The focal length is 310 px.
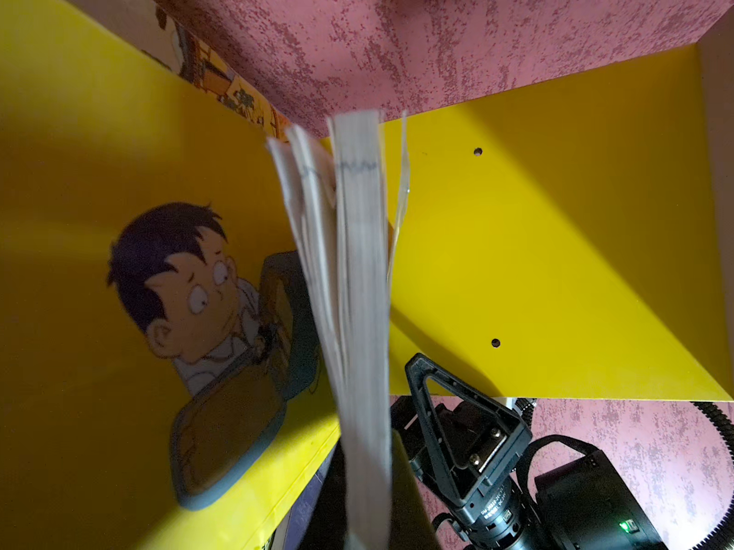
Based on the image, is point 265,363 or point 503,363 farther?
point 503,363

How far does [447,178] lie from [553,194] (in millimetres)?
69

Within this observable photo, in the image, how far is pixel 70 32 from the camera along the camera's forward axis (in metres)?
0.06

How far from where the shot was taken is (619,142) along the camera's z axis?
19.2 centimetres

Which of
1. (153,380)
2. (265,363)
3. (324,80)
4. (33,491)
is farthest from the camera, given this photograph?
(324,80)

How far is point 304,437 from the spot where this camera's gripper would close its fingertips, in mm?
60

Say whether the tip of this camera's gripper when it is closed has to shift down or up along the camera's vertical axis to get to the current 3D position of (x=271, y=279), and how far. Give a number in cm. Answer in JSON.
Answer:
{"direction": "up", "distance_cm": 4.9}

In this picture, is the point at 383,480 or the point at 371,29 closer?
the point at 383,480

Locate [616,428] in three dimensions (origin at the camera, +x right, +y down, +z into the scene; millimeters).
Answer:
(423, 243, 523)

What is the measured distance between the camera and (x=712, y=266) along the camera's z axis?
0.17 metres

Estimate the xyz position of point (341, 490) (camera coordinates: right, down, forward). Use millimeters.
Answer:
(-6, 46, 71)

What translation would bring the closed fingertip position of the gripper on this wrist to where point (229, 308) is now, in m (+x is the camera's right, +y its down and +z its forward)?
(-0.045, -0.040, 0.008)

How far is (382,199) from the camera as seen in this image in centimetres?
8.1

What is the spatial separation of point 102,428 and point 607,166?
26.0 cm

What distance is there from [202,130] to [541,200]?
0.654 ft

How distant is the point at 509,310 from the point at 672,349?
0.289ft

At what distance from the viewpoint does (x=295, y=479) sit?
0.440ft

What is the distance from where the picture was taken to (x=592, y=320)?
191 millimetres

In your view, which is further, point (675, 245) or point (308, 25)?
point (308, 25)

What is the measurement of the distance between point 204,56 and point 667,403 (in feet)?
2.39

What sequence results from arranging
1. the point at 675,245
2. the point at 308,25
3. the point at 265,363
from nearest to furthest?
1. the point at 265,363
2. the point at 675,245
3. the point at 308,25

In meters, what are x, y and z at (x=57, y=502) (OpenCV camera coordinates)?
(-0.057, 0.039, 0.057)

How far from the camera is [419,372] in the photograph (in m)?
0.20

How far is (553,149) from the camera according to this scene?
8.03 inches

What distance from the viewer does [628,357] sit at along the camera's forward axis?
18.5 cm

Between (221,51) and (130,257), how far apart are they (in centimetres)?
26.5

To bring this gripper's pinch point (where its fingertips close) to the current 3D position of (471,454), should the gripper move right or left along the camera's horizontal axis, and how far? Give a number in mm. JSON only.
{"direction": "right", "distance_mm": 67}
